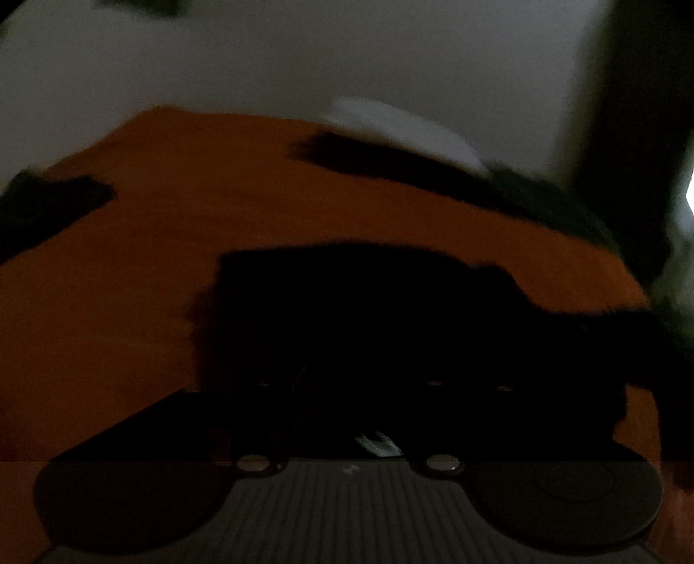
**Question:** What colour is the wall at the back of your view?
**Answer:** Grey, perhaps white in better light

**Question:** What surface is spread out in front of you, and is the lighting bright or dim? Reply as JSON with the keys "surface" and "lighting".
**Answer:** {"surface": "what looks like a bed", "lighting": "dim"}

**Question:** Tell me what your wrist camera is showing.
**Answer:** A dimly lit view over your dark gripper shows what looks like a bed with an orange cover, a large dark fabric-like heap in the middle, and a pale, pillow-like shape near the wall behind.

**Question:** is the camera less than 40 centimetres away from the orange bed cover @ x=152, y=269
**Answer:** yes

